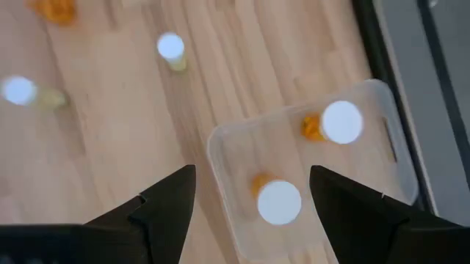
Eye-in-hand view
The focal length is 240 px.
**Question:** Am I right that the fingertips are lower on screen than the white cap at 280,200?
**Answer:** No.

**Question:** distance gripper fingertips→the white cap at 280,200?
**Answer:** The gap is 145 mm.

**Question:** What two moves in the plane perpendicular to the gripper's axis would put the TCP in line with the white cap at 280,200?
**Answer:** Shift 36 mm to the right and 92 mm down.

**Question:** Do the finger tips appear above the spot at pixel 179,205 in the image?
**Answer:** Yes.

